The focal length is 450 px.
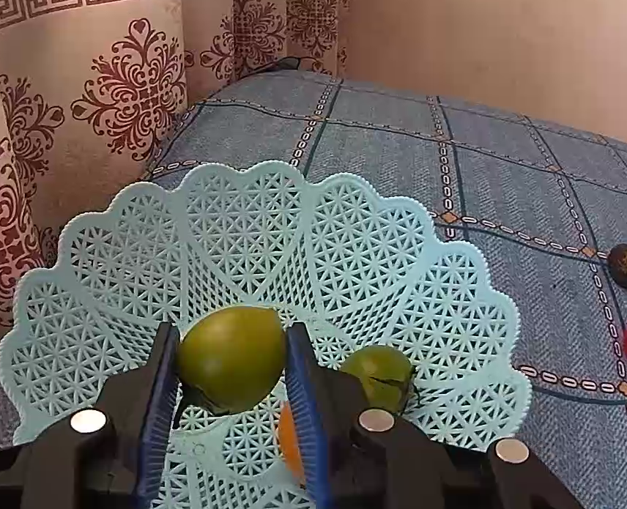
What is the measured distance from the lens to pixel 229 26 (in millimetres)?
474

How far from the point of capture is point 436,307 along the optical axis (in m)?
0.224

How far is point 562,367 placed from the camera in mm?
235

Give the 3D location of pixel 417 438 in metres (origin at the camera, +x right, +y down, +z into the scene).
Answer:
(0.021, 0.035, 0.080)

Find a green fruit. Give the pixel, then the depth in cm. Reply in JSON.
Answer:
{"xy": [231, 359], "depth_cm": 10.7}

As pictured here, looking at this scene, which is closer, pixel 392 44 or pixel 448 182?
pixel 448 182

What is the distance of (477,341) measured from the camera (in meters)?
0.198

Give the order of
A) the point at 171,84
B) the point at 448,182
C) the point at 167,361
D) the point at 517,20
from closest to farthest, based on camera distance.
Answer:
the point at 167,361 → the point at 448,182 → the point at 171,84 → the point at 517,20

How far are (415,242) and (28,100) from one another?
321 millimetres

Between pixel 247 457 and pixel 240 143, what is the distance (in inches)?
10.71

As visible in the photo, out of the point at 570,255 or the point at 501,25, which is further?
the point at 501,25

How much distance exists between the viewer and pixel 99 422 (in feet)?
0.245

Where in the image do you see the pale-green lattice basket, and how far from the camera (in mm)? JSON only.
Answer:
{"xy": [125, 270], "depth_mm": 218}

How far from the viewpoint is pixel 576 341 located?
0.826 ft

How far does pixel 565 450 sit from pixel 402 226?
154mm

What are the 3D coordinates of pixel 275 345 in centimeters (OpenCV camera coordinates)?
(-0.9, 2.3, 11.4)

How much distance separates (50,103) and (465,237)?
0.357m

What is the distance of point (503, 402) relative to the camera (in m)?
0.162

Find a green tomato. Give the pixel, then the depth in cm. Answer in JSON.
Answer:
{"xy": [375, 374], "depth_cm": 18.6}

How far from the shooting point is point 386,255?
24.7cm
